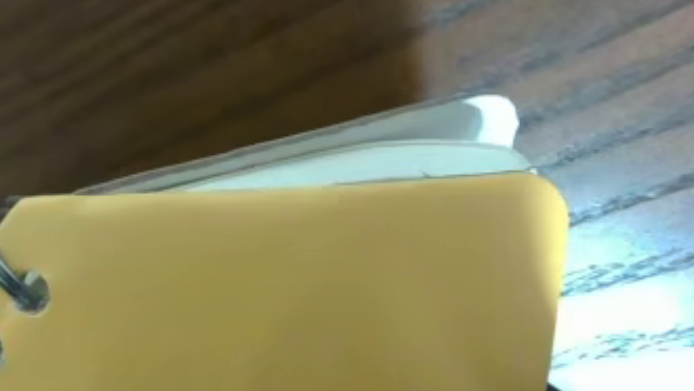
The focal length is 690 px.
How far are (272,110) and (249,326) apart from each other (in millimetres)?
47

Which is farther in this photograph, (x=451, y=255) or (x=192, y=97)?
(x=192, y=97)

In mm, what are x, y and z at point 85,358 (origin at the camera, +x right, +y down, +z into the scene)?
(-30, 19, 74)

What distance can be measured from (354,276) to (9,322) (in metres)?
0.040

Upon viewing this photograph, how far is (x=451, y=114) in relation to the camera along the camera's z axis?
0.111 meters

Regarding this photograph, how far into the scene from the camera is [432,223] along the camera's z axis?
0.081 meters

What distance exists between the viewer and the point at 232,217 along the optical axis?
75 mm

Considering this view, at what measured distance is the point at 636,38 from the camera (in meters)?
0.116

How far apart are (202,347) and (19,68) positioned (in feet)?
0.205

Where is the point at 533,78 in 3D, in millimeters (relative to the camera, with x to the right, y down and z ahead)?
(29, -19, 117)

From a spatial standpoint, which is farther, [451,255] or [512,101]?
[512,101]

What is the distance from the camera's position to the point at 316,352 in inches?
3.15

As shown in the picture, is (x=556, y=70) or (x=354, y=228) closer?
(x=354, y=228)

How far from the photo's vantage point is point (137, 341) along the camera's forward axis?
0.075 metres

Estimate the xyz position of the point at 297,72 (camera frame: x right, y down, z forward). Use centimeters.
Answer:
(-0.8, -2.0, 11.2)

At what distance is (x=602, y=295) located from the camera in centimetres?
13.2

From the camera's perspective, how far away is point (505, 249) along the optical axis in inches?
3.31

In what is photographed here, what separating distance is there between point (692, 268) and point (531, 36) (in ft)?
0.169

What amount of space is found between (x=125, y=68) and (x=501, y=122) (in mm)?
62

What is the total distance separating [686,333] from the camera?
0.136 m

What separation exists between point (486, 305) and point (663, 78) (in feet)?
0.190
